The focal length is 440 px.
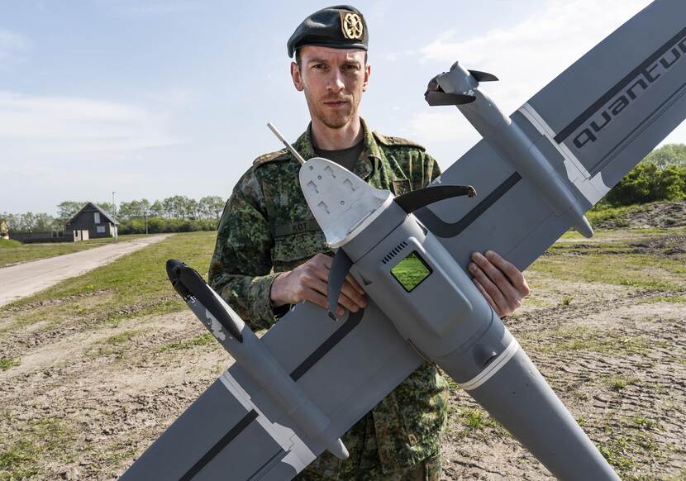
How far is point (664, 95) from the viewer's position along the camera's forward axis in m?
2.82

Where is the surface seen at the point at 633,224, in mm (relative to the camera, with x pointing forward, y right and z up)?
(30250, 19830, 1100)

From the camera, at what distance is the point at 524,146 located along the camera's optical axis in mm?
2629

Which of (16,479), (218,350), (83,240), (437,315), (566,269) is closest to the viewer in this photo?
(437,315)

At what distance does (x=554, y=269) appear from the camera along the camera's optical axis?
16.6 meters

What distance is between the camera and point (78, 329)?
1202 cm

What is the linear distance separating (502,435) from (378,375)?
14.3 ft

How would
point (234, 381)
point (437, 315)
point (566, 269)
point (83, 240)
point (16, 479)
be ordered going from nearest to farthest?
1. point (437, 315)
2. point (234, 381)
3. point (16, 479)
4. point (566, 269)
5. point (83, 240)

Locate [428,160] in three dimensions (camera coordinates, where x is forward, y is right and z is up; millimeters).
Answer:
(3365, 650, 606)

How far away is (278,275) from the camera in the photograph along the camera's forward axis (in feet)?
8.80

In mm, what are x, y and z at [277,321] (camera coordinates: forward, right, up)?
(2598, -385, -477)

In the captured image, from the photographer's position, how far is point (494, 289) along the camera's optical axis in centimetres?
246

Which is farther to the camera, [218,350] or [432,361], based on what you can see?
[218,350]

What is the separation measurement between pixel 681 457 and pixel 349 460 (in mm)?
4932

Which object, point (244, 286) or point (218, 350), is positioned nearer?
point (244, 286)

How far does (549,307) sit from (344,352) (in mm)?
10568

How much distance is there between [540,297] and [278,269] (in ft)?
37.5

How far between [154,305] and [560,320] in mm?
11949

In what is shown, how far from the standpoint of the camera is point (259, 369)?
242 centimetres

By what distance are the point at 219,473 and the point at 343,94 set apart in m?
2.36

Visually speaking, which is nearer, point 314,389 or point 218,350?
point 314,389

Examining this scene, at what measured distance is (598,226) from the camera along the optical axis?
3170 cm

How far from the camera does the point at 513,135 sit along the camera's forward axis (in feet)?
8.57
